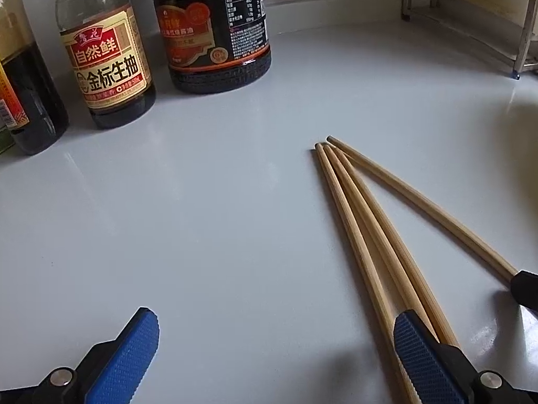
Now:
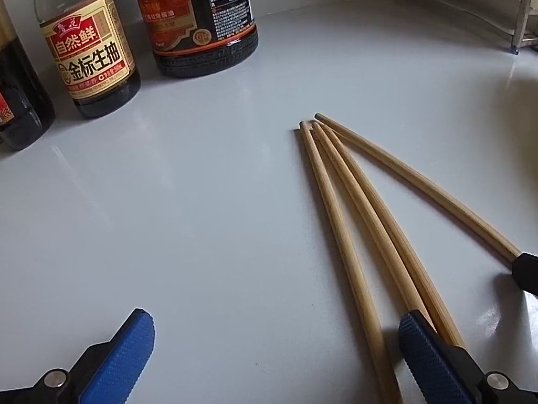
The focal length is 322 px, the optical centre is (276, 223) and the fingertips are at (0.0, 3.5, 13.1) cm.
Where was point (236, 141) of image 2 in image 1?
[252, 159]
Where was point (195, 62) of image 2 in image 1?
[211, 80]
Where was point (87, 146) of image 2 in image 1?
[100, 155]
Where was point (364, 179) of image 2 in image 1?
[371, 199]
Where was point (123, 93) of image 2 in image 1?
[139, 106]
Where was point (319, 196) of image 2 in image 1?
[332, 212]
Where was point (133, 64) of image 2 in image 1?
[150, 78]
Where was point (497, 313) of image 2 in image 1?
[495, 326]
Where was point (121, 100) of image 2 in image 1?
[137, 112]
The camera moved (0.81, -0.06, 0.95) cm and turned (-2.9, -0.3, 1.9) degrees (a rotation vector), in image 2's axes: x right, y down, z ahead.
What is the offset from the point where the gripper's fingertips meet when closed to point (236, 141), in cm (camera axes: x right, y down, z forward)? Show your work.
In image 1: (252, 159)
Lens distortion: small
With the camera's turn undone = (252, 159) rotated by (2.9, 0.3, -1.9) degrees = (251, 143)
Shift in x = 251 - 236 = 15 px
Pixels from centre = 251 - 276 = -25 px
Depth = (focal length · move right - pixels from centre · move ahead) / shift = (322 · 0.81 - (-25) · 0.95) / 15 = (260.82 - (-23.75)) / 15 = 284.57 / 15 = 19.0 cm
Right of the camera ≈ -2.4 cm
Down from the camera ≈ -5.0 cm
Offset = (right, down, depth) - fingertips = (-2.4, -5.0, 19.0) - (0.0, 3.5, 13.1) = (-2.4, -8.5, 5.9) cm
Between the fingers? no
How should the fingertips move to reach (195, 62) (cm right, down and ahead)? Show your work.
In image 1: (211, 80)
Lens distortion: too large to triangulate
Estimated depth ≈ 24.2 cm
Right of the camera ≈ -6.9 cm
Down from the camera ≈ -13.6 cm
Offset = (right, down, depth) - fingertips = (-6.9, -13.6, 24.2) - (0.0, 3.5, 13.1) = (-6.9, -17.1, 11.1) cm
Between the fingers? no
